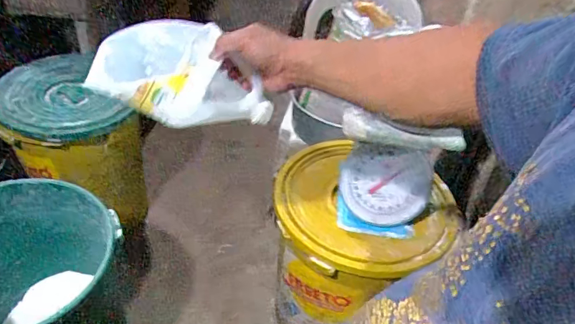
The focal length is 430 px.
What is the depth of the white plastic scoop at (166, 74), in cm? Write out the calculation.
Edges: (84, 82), (261, 82)
True size ≈ 25.1 cm
Size in pixels = 261 - 84 = 177 px
Distance = focal length · true size / size in pixels = 430 · 25.1 / 177 = 61.0 cm
